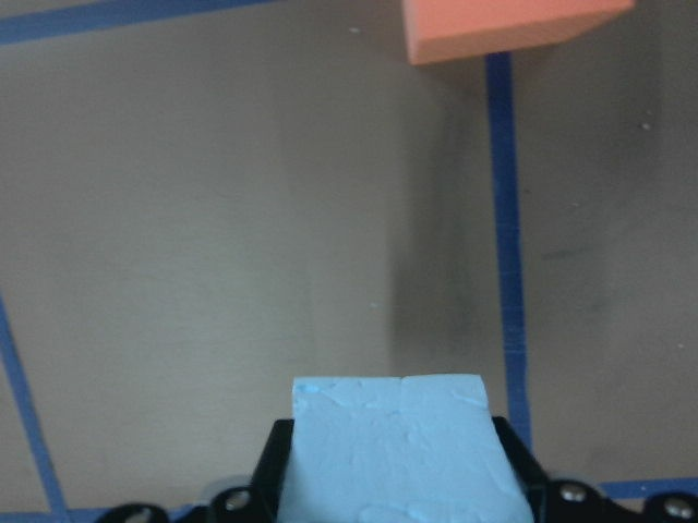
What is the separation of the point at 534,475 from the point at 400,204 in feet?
0.412

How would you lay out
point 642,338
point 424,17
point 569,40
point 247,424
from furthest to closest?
point 247,424
point 642,338
point 569,40
point 424,17

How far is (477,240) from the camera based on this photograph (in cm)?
21.9

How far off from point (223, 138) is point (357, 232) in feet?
0.229

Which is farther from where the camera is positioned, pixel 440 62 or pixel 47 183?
pixel 47 183

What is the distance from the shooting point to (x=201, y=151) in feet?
0.714

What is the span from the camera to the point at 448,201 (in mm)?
215

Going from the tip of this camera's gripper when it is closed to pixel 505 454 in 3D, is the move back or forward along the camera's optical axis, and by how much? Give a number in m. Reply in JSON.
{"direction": "back", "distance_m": 0.028}

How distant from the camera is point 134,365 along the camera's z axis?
0.246m

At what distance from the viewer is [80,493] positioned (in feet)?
0.881

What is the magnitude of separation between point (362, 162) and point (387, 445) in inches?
4.62

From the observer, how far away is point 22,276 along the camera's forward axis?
23.9 centimetres

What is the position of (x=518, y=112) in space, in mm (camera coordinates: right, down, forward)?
(67, -60, 204)

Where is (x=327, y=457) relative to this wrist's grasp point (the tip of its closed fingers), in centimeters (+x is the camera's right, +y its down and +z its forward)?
(-1.8, -0.4, -2.1)

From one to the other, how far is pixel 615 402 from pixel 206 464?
0.200 m

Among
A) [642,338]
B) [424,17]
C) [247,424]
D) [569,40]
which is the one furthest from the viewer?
[247,424]

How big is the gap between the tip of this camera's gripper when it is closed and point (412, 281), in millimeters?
83

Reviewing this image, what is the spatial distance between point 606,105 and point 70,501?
1.063 ft

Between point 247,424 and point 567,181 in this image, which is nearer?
point 567,181

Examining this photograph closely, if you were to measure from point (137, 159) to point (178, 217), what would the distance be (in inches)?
1.17

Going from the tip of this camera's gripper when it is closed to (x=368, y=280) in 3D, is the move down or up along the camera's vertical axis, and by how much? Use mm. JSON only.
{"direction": "up", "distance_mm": 49}

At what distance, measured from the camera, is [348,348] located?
23.6 cm

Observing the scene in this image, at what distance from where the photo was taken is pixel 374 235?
0.726ft

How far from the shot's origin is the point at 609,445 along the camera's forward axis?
0.238m

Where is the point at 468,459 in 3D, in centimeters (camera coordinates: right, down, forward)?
(3.2, 5.4, 13.8)

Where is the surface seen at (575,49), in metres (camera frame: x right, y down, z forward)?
(0.087, -0.083, 0.197)

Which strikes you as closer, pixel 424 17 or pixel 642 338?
pixel 424 17
